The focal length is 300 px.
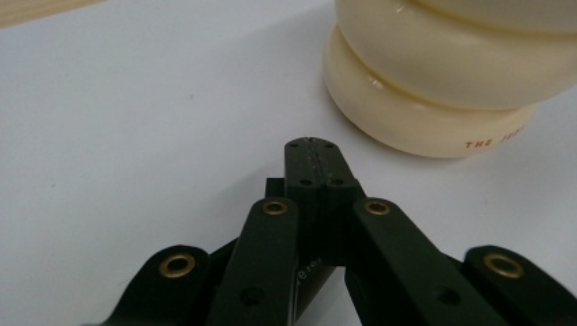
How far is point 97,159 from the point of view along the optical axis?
13.1cm

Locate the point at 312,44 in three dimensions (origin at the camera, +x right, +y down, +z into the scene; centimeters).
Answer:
(1.5, -7.4, 18.3)

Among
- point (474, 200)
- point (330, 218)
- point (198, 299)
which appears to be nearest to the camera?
point (198, 299)

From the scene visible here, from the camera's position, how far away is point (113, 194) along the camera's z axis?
0.123 metres

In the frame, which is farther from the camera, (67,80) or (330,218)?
(67,80)

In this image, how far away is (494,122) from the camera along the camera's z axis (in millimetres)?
116

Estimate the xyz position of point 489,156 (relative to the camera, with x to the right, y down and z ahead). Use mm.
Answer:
(99, -3, 145)

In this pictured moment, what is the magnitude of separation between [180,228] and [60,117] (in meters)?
0.087

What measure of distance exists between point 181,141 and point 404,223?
107mm

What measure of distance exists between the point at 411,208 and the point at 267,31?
5.36 inches

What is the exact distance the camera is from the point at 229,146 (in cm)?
13.9

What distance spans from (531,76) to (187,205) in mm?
130

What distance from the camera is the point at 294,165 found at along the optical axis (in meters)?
0.084

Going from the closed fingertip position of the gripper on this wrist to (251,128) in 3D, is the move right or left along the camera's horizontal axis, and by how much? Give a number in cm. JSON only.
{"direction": "left", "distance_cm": 2.8}

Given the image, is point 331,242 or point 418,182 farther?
point 418,182

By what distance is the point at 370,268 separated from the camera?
65 mm

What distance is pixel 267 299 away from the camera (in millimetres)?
50

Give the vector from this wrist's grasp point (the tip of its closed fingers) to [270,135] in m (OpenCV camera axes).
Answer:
(-0.019, -0.016, 0.032)

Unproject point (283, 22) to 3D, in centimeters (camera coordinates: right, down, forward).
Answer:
(-0.3, -9.2, 19.3)

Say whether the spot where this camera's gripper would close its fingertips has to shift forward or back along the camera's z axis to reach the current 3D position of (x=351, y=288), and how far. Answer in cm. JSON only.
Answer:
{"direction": "back", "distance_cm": 3.4}

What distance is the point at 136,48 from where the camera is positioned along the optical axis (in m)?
0.172

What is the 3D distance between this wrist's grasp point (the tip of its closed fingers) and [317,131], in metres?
0.040

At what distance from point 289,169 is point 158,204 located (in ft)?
0.224

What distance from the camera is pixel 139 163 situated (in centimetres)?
13.1

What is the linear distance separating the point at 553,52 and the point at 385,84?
0.050m

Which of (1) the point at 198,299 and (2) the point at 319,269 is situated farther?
(2) the point at 319,269

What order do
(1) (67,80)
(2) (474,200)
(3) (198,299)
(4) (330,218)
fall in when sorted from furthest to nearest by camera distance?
(1) (67,80), (2) (474,200), (4) (330,218), (3) (198,299)
